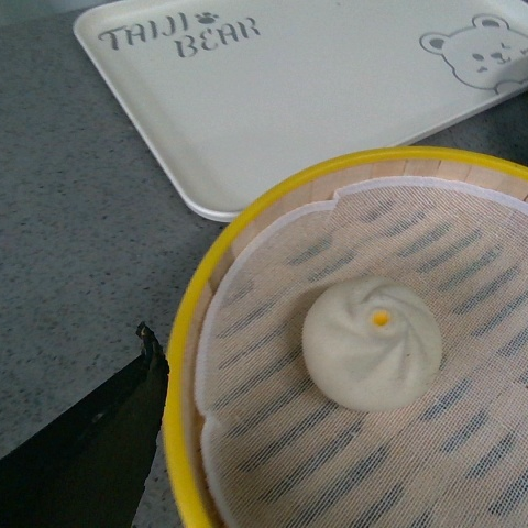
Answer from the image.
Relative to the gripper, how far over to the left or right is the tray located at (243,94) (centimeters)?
left: 5.7
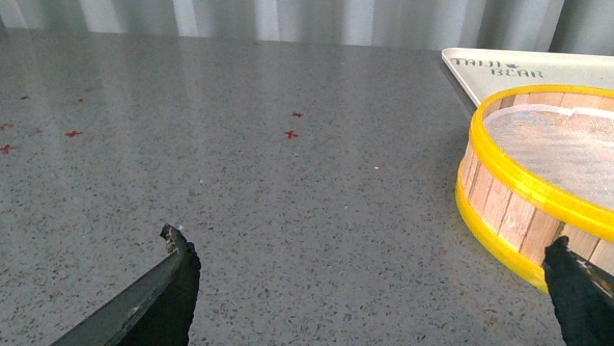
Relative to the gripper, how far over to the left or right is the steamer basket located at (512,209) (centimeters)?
right: 10.2
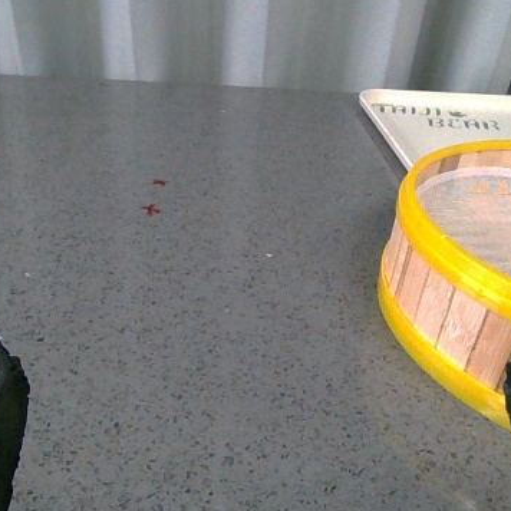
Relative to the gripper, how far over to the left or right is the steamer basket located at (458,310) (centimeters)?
right: 10.0
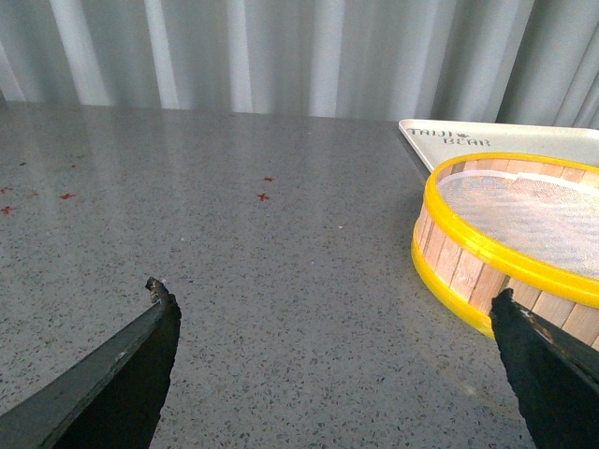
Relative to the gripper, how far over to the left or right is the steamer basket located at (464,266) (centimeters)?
right: 10.3
